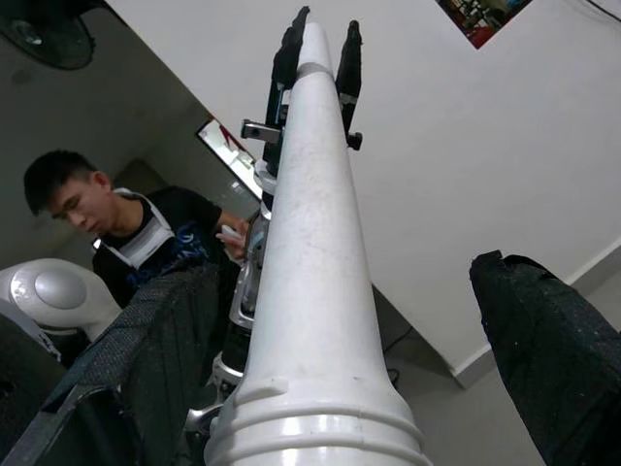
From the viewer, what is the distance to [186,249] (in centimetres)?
114.5

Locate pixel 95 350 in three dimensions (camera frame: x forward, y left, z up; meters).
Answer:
(0.066, 0.037, -0.020)

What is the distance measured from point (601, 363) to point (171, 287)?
8.1 cm

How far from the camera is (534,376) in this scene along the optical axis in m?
0.077

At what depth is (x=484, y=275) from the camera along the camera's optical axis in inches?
3.64

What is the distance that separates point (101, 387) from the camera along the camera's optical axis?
0.060m

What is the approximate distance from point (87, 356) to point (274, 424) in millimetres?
42

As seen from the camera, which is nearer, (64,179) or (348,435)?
(348,435)

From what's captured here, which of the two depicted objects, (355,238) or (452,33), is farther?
(452,33)

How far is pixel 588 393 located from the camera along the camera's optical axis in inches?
2.52

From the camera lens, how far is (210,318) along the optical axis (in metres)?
0.097

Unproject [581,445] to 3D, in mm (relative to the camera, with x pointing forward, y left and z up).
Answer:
(67, -45, -36)

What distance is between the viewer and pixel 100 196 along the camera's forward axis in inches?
39.09

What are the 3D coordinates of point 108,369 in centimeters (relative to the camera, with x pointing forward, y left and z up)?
(6.2, 3.3, -2.2)

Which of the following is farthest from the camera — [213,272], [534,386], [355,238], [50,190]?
[50,190]

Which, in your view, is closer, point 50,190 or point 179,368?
point 179,368

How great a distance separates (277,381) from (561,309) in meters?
0.066

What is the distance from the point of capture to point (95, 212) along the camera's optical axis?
0.985 m

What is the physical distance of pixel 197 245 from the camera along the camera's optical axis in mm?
1164

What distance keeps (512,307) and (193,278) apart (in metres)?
0.071

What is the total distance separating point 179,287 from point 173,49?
1.071 metres

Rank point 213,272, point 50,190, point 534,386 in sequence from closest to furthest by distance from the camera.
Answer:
1. point 534,386
2. point 213,272
3. point 50,190
